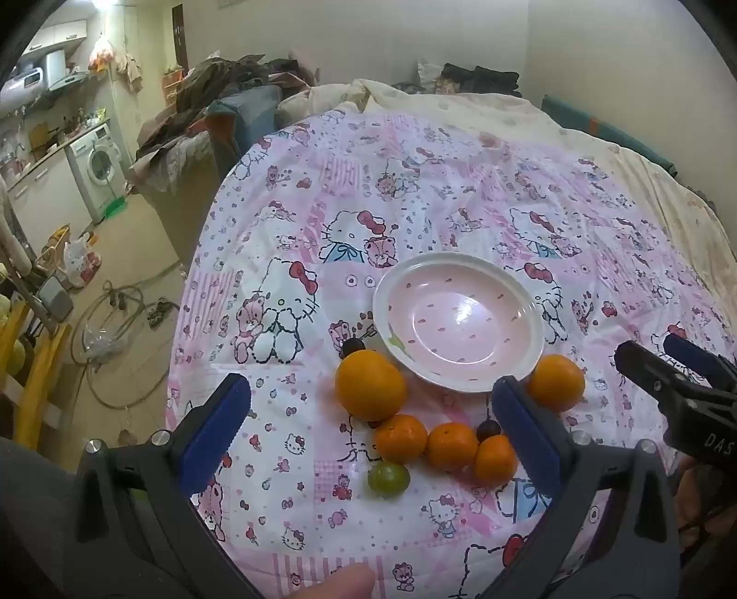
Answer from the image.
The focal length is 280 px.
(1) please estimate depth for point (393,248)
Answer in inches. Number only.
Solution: 15
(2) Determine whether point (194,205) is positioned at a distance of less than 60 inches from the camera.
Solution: Yes
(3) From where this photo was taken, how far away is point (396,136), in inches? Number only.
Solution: 25
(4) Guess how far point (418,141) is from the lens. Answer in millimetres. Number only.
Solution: 670
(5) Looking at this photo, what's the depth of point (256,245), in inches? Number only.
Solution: 14
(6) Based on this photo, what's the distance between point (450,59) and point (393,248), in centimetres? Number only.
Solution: 161
